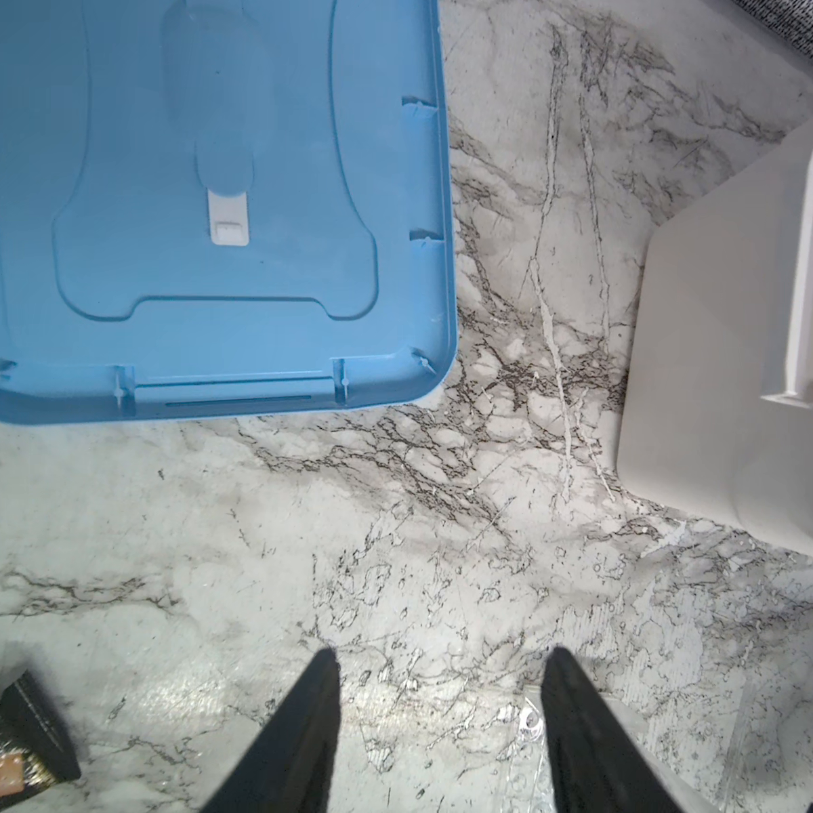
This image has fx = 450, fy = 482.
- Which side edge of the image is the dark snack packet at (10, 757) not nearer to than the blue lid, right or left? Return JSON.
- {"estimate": "right"}
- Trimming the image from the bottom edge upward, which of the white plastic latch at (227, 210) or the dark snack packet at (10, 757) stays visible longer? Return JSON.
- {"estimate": "the white plastic latch"}
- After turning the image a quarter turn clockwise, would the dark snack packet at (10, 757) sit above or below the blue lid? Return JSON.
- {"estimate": "above"}
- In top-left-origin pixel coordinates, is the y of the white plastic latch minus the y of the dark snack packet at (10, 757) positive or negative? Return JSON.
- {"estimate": "negative"}
